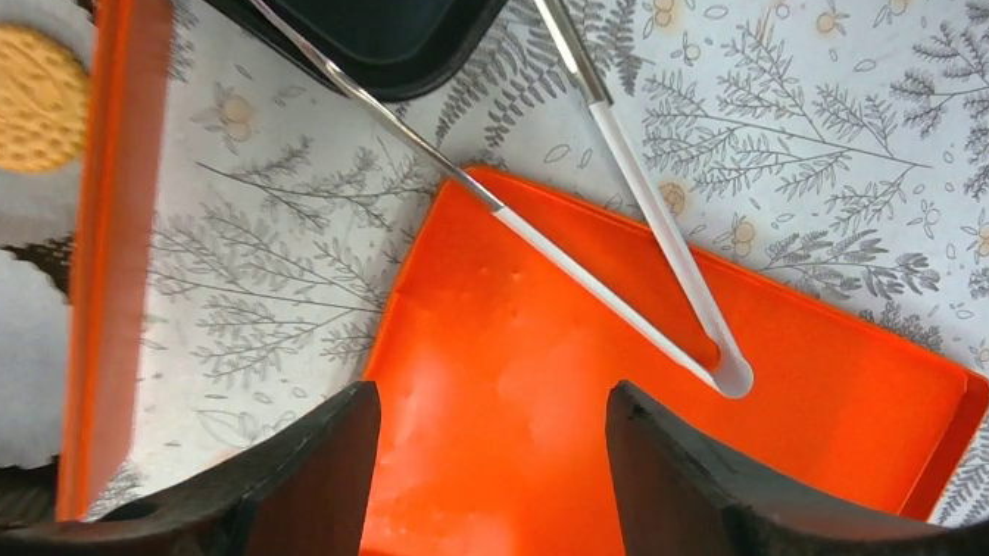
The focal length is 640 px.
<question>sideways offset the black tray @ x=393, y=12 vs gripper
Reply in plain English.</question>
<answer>The left/right displacement of the black tray @ x=393, y=12 relative to the tool tip is 0.037 m to the left.</answer>
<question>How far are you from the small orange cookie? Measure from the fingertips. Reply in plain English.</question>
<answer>Right now, the small orange cookie is 0.197 m from the gripper tips.</answer>
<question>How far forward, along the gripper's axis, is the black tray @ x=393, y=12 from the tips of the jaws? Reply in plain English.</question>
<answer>Along the tool axis, the black tray @ x=393, y=12 sits beyond the tool tip by 0.163 m.</answer>
